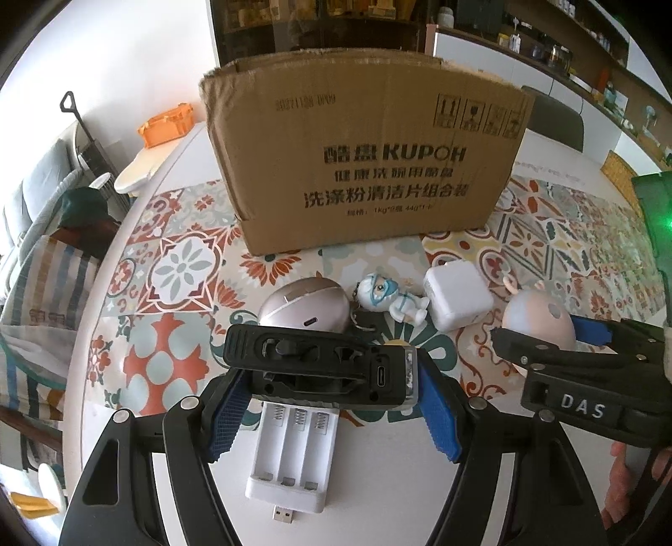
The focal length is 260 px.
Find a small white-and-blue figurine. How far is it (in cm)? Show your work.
Location: (391, 296)
Edges: (357, 285), (426, 314)
Size in pixels = √((426 - 357)² + (314 - 285)²) = 75 px
Real size ≈ 5.2 cm
Distance from the camera = focal length · real size / size in pixels = 260 · 5.2 / 75 = 18.0 cm
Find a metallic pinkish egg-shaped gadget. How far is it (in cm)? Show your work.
Location: (305, 305)
Edges: (266, 298), (349, 306)
Size in pixels = √((349 - 266)² + (306 - 298)²) = 83 px
Real size ≈ 5.6 cm
Distance from the camera = focal length · real size / size in pixels = 260 · 5.6 / 83 = 17.5 cm
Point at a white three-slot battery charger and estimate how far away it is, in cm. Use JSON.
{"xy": [294, 454], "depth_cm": 13.2}
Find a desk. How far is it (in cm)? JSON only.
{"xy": [378, 483], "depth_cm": 12.4}
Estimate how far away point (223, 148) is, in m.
0.12
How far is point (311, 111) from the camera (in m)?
0.12
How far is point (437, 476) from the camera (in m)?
0.12
